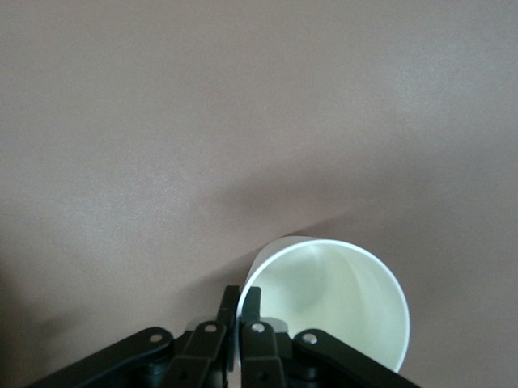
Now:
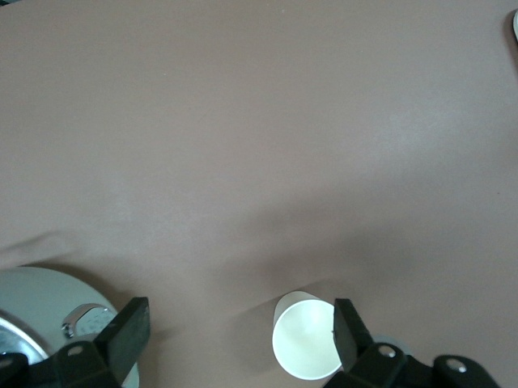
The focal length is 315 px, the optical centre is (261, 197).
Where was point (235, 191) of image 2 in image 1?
[167, 63]
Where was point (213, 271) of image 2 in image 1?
[134, 209]
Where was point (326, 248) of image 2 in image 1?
[339, 158]
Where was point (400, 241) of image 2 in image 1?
[471, 139]
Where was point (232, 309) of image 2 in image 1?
[174, 275]
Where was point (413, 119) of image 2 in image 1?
out of view
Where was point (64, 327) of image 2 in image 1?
out of view
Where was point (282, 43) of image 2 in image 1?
out of view
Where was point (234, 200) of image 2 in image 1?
[165, 78]
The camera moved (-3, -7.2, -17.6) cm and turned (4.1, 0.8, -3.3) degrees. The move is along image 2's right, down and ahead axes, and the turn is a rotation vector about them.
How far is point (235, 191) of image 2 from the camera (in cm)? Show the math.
Same point in image 1: (167, 63)
Lens distortion: small
Without the rotation = (167, 63) rotated by (-4.1, -0.8, 3.3) degrees = (172, 83)
Parallax in y = 83 − 191 = -108 px
Pixels from centre = 83 − 197 = -114 px
Depth = (focal length × move down − pixels from centre × move ahead) / parallax = (315 × (-7.2) − (-114) × (-17.6)) / (-108) = (-2268 − 2006.4) / (-108) = -4274.4 / (-108) = 39.6 cm
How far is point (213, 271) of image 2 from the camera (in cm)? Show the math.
Same point in image 1: (134, 209)
Lens distortion: small
Without the rotation = (134, 209) rotated by (-4.1, -0.8, 3.3) degrees = (127, 224)
Parallax in x = 127 − 213 = -86 px
Pixels from centre = 127 − 261 = -134 px
Depth = (focal length × move right − pixels from centre × move ahead) / parallax = (315 × (-3) − (-134) × (-17.6)) / (-86) = (-945 − 2358.4) / (-86) = -3303.4 / (-86) = 38.4 cm
